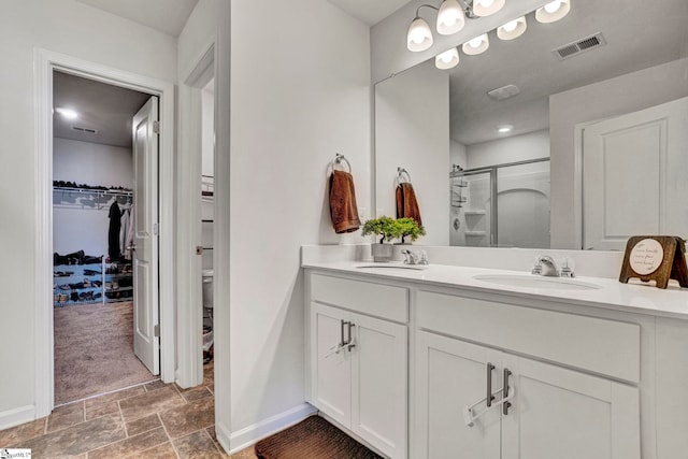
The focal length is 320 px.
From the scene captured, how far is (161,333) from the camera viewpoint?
2.31 meters

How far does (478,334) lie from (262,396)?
1.16 m

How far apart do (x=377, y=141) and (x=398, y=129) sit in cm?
16

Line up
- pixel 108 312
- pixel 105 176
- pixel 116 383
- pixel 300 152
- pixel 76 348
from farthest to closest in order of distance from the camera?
pixel 105 176
pixel 108 312
pixel 76 348
pixel 116 383
pixel 300 152

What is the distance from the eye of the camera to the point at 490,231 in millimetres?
1712

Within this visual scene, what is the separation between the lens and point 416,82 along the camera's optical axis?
2.09 metres

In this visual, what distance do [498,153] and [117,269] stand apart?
5662 mm

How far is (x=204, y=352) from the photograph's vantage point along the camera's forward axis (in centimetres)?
270

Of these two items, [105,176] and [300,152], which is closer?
[300,152]

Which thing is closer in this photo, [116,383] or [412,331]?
[412,331]

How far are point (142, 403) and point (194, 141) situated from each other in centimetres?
172

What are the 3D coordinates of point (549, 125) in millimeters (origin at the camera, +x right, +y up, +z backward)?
(952, 482, -1503)

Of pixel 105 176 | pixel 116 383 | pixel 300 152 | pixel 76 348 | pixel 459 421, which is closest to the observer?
pixel 459 421

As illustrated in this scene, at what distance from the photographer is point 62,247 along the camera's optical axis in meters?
4.96

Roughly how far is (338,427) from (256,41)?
205 cm

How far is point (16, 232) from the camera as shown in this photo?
5.94 feet

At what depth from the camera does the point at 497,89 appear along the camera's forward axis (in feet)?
5.65

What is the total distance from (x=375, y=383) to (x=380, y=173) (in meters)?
1.34

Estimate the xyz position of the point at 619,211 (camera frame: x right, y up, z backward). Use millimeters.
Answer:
(1108, 73, -1306)

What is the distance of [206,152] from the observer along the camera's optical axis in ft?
10.4

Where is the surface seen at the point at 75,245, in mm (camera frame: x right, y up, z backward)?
(-4169, -251, -5051)

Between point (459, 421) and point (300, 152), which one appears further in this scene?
point (300, 152)

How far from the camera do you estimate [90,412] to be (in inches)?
75.1
